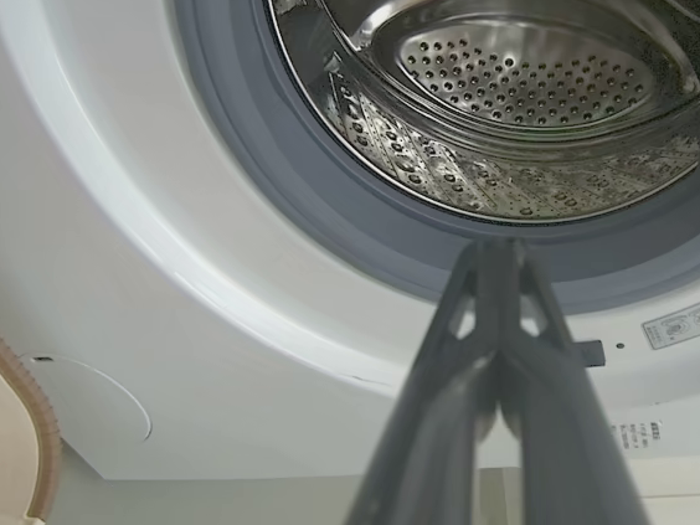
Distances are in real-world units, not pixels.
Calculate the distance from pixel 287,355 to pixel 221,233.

Approximately 3.6 inches

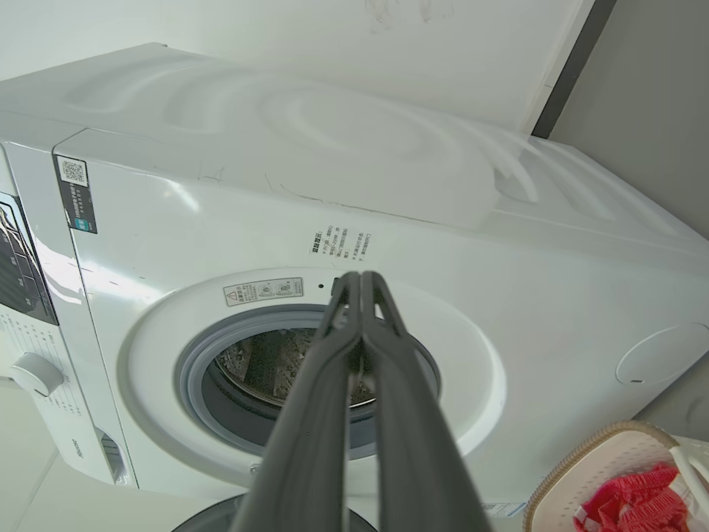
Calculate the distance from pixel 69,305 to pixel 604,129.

Approximately 35.2 inches

